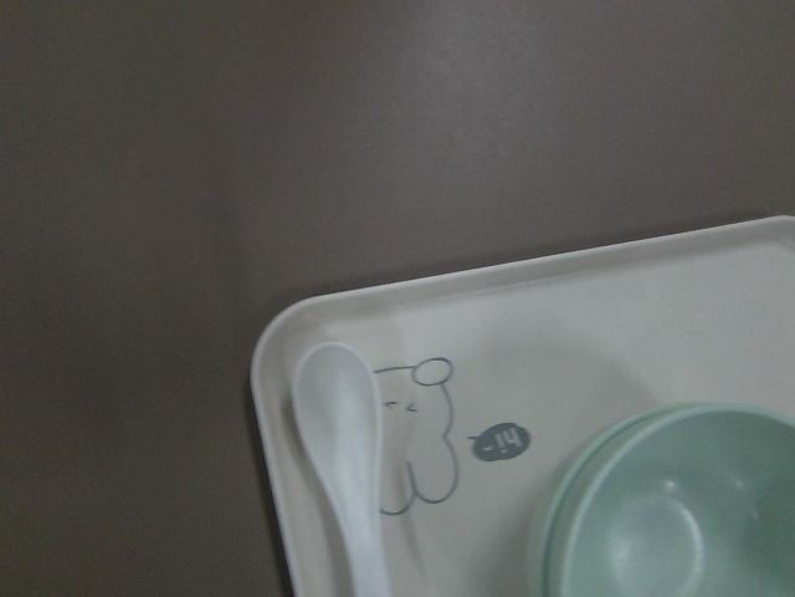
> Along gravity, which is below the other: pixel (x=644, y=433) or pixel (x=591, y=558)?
pixel (x=591, y=558)
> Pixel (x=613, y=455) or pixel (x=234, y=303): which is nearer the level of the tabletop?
pixel (x=234, y=303)
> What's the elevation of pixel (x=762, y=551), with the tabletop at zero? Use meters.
about 0.040 m
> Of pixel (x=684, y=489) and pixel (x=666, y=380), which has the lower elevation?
pixel (x=666, y=380)
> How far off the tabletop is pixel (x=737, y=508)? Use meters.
about 0.038 m
